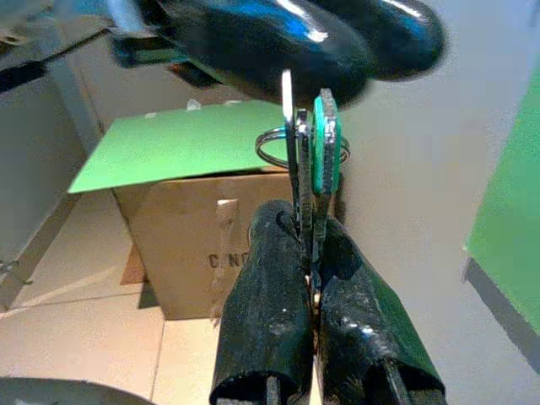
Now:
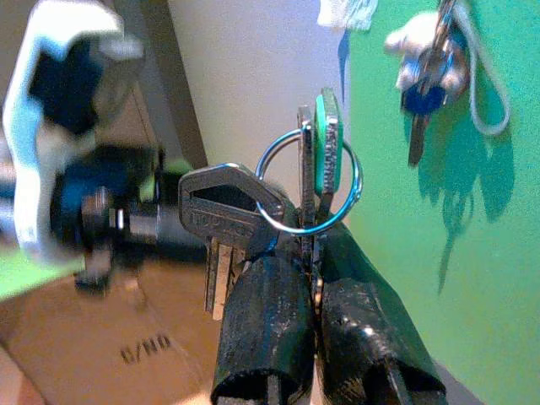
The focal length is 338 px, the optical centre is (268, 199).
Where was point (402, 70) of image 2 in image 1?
out of view
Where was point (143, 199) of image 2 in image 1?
hidden
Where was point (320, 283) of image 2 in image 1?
on the gripper
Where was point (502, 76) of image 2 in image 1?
out of view
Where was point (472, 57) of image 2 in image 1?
out of view
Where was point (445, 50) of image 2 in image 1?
out of view
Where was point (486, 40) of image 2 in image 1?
out of view
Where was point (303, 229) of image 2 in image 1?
moved
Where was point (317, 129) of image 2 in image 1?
on the gripper
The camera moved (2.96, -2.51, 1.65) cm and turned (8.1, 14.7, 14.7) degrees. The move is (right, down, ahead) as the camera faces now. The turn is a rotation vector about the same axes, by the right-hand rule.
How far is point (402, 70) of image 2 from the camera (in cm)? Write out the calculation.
Same point in image 1: out of view, so can't triangulate
Estimated depth: about 18.6 cm
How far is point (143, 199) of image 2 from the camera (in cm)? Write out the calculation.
Same point in image 1: hidden, so can't triangulate
Estimated depth: about 15.2 cm
